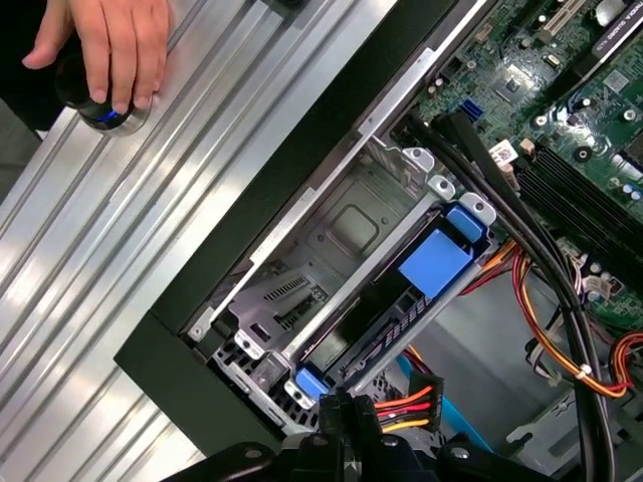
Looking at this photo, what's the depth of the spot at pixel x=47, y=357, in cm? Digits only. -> 42.6
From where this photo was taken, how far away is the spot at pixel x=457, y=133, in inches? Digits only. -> 9.8
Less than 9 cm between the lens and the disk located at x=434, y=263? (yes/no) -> no
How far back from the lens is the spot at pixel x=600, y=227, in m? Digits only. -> 0.289
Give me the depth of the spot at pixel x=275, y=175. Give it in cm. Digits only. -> 17.6
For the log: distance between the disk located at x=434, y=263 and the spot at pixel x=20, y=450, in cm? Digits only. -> 52.0
